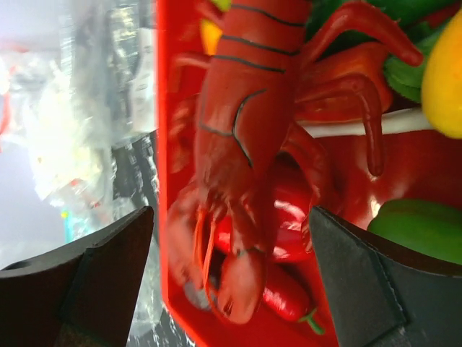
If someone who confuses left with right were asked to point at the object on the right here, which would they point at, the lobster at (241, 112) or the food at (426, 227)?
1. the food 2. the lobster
2.
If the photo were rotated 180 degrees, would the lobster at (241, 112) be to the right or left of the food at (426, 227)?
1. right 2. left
1.
